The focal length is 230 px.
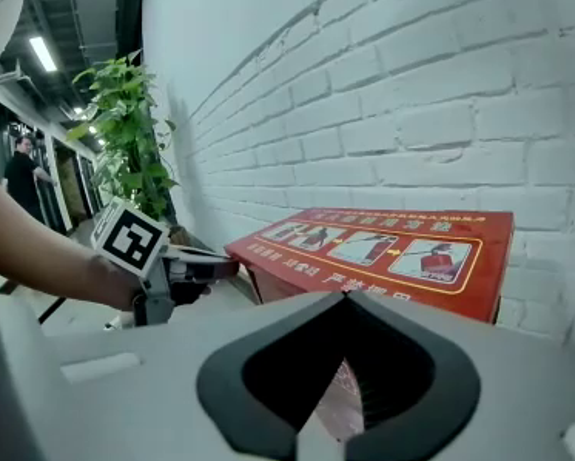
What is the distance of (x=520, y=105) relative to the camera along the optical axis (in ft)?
0.51

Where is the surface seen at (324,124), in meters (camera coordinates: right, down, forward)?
(0.068, -0.211, 0.427)

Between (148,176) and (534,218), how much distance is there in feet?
5.60

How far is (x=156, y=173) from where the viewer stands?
4.498 ft

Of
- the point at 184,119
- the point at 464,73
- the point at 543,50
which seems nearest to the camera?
the point at 543,50

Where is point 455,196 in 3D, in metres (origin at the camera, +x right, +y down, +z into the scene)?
(0.240, -0.041, 0.278)

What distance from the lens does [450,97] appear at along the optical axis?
221 mm

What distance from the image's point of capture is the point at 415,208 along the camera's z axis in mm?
343

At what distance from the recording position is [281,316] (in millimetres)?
96

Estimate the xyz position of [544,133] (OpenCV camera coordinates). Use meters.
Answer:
(0.288, -0.097, 0.147)

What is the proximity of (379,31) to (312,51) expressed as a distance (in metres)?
0.16

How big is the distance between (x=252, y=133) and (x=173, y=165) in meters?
1.64

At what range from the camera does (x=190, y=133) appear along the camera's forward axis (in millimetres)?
1258

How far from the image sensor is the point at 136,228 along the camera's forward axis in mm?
257

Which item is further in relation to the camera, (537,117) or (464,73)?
(464,73)

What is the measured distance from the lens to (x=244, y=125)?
0.70 metres

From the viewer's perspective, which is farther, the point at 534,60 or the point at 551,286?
the point at 551,286

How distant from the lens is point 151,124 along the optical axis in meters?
1.30

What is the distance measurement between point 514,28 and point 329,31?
311mm

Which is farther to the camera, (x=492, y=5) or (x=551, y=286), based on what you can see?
(x=551, y=286)

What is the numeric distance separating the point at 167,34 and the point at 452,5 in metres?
1.79

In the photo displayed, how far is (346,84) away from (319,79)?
7.0 cm

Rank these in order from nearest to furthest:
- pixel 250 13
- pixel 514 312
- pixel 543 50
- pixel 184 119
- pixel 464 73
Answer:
1. pixel 543 50
2. pixel 464 73
3. pixel 514 312
4. pixel 250 13
5. pixel 184 119
